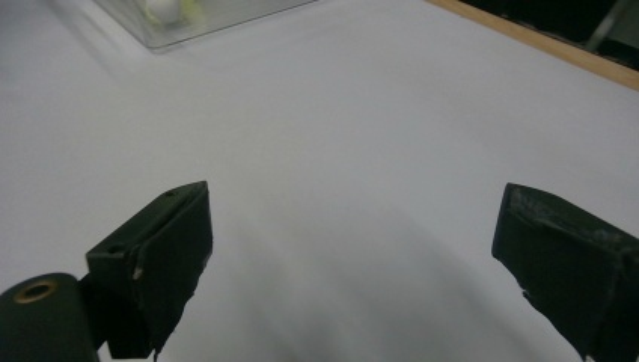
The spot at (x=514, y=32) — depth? Approx. 36.0 cm
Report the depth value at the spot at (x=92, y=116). Approx. 21.8 cm
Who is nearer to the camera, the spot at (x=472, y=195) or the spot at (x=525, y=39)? The spot at (x=472, y=195)
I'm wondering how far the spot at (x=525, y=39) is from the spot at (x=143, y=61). Approx. 38.1 cm
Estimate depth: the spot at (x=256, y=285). Approx. 15.2 cm
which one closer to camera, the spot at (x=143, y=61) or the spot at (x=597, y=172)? The spot at (x=597, y=172)
